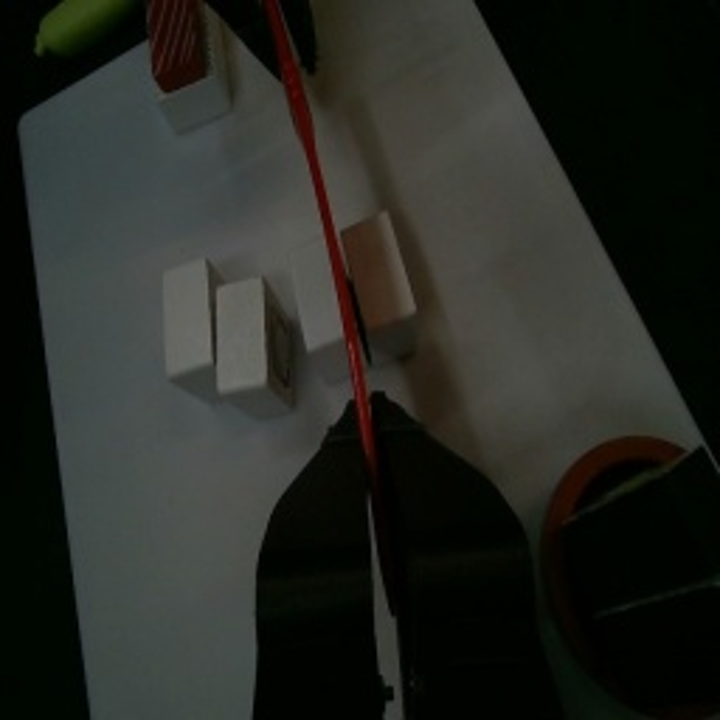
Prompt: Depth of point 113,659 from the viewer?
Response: 187mm

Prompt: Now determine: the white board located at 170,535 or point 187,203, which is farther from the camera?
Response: point 187,203

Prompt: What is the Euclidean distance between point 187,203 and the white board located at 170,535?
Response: 123mm

